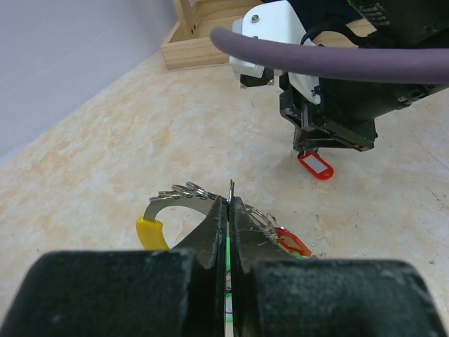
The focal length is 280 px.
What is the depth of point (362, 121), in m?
0.226
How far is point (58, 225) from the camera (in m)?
0.359
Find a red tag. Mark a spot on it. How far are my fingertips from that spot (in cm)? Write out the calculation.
Where the fingertips would meet: at (229, 204), depth ~ 14.9 cm
Red tag: at (311, 161), depth ~ 33.1 cm
Ahead = object depth - fingertip depth = 33.1 - 14.9 = 18.2 cm
Right of the fingertips ~ 10.0 cm
Down from the fingertips ~ -2.9 cm
Total distance = sqrt(ahead**2 + right**2 + down**2) = sqrt(18.2**2 + 10.0**2 + (-2.9)**2) = 21.0 cm
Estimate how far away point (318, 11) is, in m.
0.426
